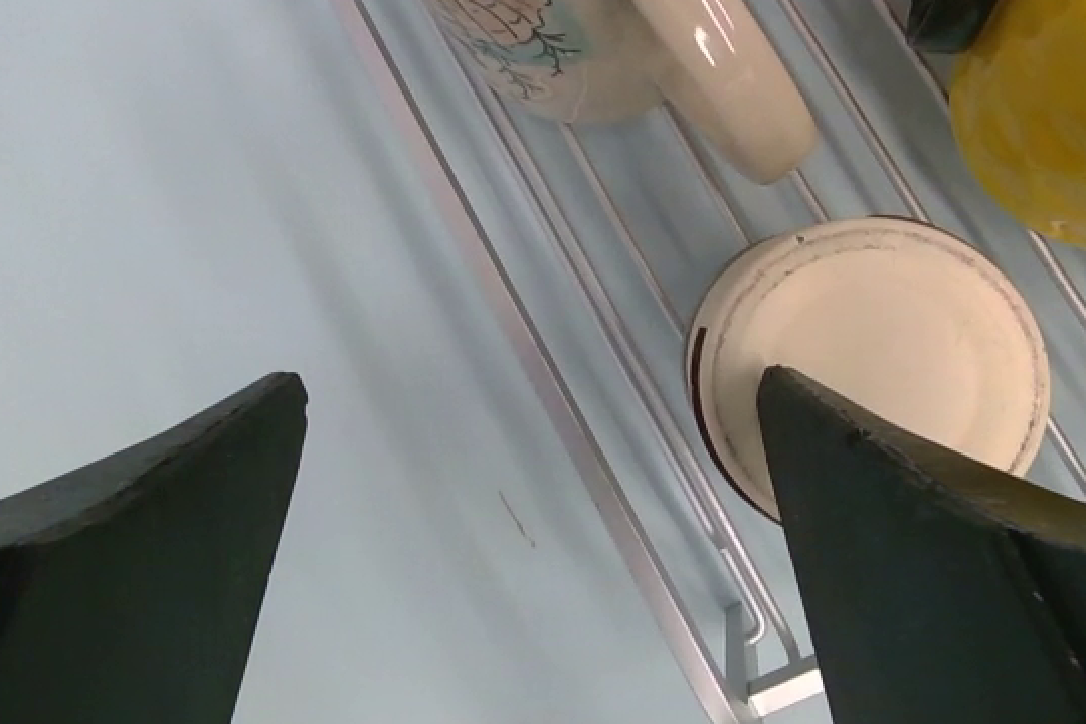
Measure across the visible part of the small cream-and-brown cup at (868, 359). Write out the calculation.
Physical span ≈ 6.7 cm
Opposite edges: (686, 394), (1038, 327)
Span in the image = sqrt((1038 - 686)^2 + (394 - 327)^2) = 358 px
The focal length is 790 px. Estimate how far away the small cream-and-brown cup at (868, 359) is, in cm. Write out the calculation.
Depth = focal length * physical span / span in the image = 790 * 6.7 / 358 = 14.8 cm
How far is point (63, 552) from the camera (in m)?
0.082
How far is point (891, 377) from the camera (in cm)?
15.3
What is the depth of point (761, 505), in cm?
15.6
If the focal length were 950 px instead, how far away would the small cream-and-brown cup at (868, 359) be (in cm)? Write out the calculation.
Depth = focal length * physical span / span in the image = 950 * 6.7 / 358 = 17.8 cm
